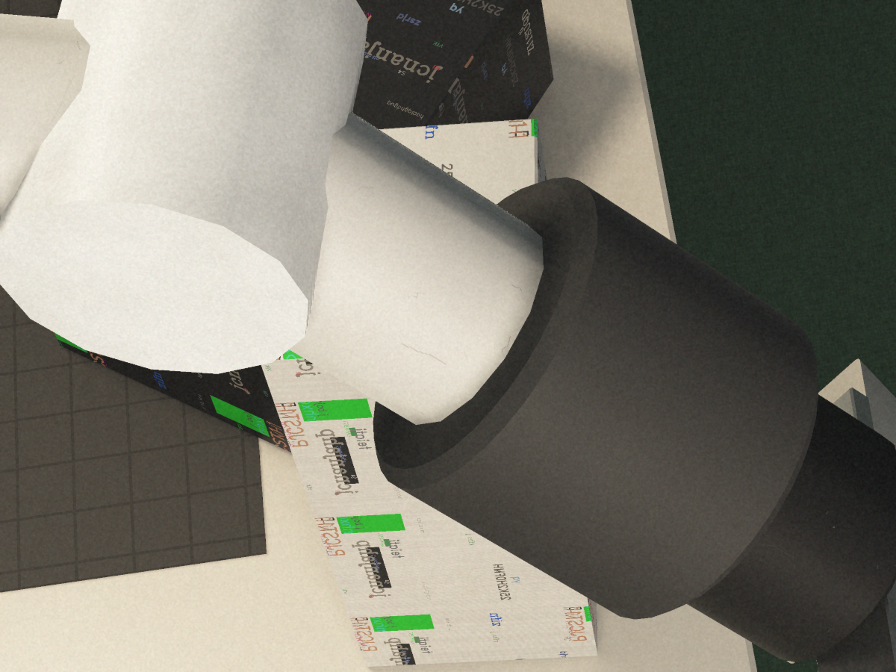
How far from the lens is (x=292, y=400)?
767 mm

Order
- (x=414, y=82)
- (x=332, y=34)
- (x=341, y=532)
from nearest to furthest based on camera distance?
(x=332, y=34), (x=341, y=532), (x=414, y=82)

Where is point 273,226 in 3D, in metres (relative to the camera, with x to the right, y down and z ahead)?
(-0.032, -0.020, 0.519)

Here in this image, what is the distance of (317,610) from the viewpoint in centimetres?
92.3

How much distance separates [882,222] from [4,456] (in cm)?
119.3

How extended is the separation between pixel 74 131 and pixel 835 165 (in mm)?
1610

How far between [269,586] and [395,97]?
166mm

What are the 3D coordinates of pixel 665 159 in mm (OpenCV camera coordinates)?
(161, -130, 2111)

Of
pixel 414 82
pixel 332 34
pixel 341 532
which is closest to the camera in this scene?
pixel 332 34

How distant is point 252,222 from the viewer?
51.5 centimetres

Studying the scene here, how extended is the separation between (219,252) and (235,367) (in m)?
0.04

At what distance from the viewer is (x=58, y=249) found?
526mm

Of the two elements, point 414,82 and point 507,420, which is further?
point 414,82

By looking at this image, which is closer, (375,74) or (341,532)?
(341,532)

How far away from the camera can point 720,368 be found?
1.845ft

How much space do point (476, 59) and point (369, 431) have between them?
8.23 inches

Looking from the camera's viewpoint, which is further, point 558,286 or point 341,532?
point 341,532

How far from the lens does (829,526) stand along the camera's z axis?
0.58m

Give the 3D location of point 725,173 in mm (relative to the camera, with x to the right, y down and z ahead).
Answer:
(204, -119, 2098)

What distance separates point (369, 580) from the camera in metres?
0.86

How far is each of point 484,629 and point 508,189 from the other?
0.18m

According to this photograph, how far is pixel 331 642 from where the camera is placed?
3.006 feet

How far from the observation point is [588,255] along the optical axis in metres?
0.55
